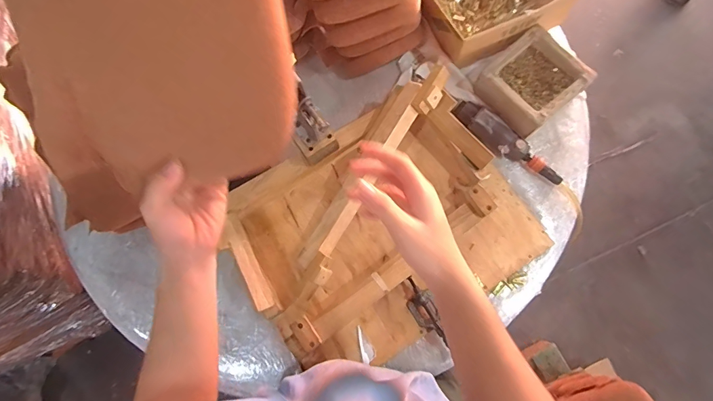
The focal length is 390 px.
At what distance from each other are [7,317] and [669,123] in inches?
93.89

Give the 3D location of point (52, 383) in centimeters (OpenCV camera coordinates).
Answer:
(-121.4, 73.2, 153.9)

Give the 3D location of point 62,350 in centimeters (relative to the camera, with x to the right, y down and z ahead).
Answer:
(-110.9, 56.6, 145.2)

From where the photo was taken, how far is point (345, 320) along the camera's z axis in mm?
685

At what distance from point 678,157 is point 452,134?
1.490 metres

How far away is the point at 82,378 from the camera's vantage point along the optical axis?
1.589 meters

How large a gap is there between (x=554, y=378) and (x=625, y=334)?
45.7 centimetres

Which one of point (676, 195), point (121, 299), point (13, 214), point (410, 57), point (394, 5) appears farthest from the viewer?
point (676, 195)

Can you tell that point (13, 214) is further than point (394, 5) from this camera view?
Yes

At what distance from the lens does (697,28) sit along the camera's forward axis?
177.1cm

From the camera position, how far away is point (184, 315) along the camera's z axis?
436mm

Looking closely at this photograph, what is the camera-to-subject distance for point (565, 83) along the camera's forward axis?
79.1cm

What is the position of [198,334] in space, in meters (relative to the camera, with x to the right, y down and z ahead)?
(-0.183, 0.155, 0.447)

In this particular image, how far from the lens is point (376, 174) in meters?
0.445

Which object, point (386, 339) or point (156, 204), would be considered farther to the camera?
point (386, 339)

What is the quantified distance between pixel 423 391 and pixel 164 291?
372 millimetres

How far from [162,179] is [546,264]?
0.714m

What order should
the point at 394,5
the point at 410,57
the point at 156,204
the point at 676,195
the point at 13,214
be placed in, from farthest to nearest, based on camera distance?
the point at 676,195 → the point at 13,214 → the point at 410,57 → the point at 394,5 → the point at 156,204

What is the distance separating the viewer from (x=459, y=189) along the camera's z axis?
0.776 meters

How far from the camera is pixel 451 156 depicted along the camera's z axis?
0.780 meters

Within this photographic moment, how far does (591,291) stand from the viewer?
1.499 m

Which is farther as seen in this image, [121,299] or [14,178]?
[14,178]

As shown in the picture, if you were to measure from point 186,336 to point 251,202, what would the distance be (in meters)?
0.349
